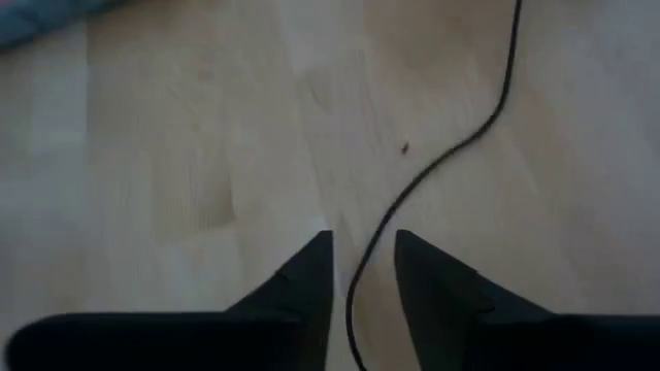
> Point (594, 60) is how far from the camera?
approx. 5.7 inches
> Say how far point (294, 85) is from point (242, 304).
approx. 5.3 inches
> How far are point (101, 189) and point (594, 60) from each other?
approx. 9.8 inches
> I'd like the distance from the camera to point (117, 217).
approx. 6.9 inches
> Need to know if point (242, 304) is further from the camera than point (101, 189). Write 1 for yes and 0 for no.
0
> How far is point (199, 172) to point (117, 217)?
approx. 2.0 inches
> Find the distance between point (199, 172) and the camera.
approx. 6.8 inches
